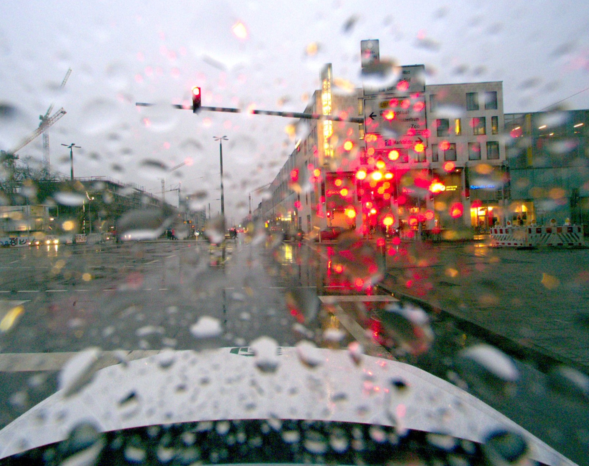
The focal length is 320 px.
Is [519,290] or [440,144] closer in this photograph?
[519,290]

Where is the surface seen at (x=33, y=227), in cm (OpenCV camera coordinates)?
(-5582, -106, 6016)

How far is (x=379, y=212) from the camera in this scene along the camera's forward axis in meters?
59.7

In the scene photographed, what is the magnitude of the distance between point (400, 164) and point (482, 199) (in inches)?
580

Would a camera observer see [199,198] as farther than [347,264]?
Yes

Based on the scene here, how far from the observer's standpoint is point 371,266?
11853 mm

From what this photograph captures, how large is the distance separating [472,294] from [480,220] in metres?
51.0

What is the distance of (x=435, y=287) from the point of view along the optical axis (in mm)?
7870

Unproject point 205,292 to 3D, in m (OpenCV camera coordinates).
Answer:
(-2.14, 1.39, 7.29)

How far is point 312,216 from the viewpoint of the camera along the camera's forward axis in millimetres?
51713

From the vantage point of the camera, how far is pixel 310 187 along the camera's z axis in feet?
170

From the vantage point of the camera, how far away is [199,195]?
125ft

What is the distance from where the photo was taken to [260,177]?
184ft

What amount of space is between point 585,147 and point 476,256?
5486cm

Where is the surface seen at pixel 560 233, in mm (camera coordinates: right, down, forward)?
(12181, -4, 16617)

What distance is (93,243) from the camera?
3887 cm

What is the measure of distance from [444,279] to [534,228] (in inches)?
425

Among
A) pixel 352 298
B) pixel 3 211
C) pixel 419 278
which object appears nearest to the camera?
pixel 352 298

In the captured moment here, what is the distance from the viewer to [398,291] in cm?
759

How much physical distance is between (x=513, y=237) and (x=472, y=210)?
111 ft

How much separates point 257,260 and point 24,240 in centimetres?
4837

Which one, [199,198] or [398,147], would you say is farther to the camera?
[199,198]

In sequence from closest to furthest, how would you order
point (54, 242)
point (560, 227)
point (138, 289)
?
point (138, 289), point (560, 227), point (54, 242)
